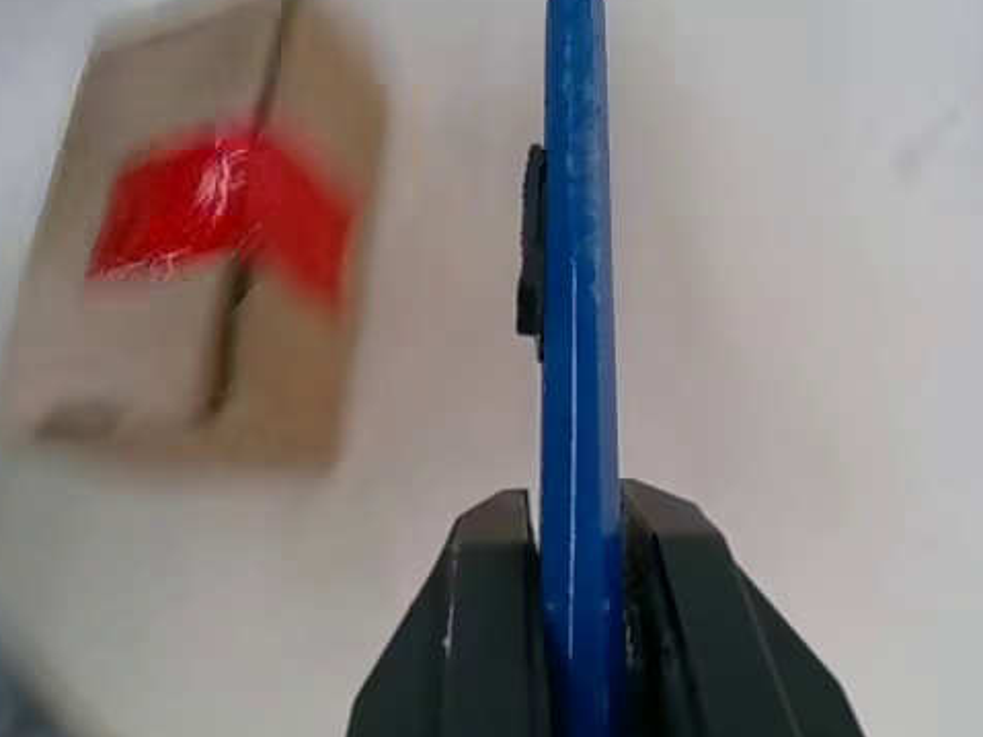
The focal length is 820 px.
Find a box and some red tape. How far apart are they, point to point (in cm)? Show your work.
Box: at (185, 313), depth ≈ 22.7 cm
Red tape: at (222, 194), depth ≈ 23.5 cm
Gap across the image ≈ 3.6 cm
Depth gap = 23.5 − 22.7 = 0.8 cm
Total distance = √(gap across the image² + depth gap²) = √(3.6² + 0.8²) = 3.7 cm
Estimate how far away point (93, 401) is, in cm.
23.4
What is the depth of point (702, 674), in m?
0.06
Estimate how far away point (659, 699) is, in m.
0.07
